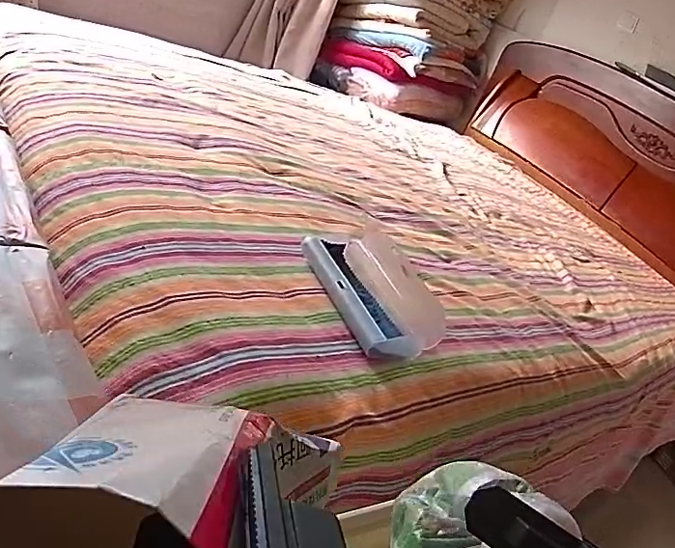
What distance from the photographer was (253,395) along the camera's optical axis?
357mm

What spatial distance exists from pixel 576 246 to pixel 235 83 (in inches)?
36.87

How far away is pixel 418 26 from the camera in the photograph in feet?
8.019

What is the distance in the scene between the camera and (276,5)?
265.1cm

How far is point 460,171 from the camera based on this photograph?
61.82 inches

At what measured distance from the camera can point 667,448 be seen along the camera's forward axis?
1719mm

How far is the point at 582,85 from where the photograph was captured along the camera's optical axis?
226.9cm

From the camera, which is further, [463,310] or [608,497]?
[608,497]

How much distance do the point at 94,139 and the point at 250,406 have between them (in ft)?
1.357

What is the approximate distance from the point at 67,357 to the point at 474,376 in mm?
350

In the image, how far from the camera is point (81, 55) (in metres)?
0.943

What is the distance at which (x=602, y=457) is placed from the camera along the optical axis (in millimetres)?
936

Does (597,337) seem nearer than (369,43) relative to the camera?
Yes

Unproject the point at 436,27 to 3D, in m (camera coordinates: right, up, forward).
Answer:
(0.478, 1.106, 2.498)

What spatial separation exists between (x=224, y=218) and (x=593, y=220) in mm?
1870

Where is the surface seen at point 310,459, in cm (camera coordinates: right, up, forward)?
(-0.6, -4.7, 14.7)

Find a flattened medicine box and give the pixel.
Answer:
[121,486]

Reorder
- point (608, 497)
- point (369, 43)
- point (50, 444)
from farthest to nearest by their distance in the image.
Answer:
1. point (369, 43)
2. point (608, 497)
3. point (50, 444)
